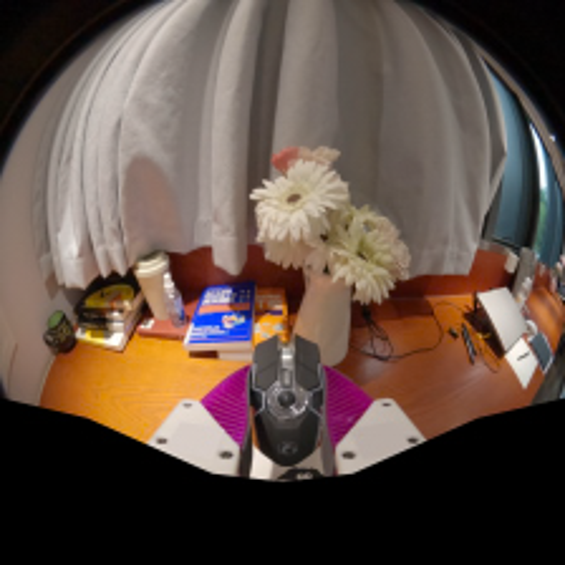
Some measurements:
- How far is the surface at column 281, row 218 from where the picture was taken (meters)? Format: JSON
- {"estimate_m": 0.238}
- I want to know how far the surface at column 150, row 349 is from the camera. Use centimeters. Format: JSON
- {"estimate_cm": 43.9}
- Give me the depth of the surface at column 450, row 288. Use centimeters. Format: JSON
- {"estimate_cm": 65.2}
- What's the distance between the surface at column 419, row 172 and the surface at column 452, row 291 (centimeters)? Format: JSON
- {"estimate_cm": 56.2}
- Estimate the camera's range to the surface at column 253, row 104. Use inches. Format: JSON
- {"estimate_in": 12.5}
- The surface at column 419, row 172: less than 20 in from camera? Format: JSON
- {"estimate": true}
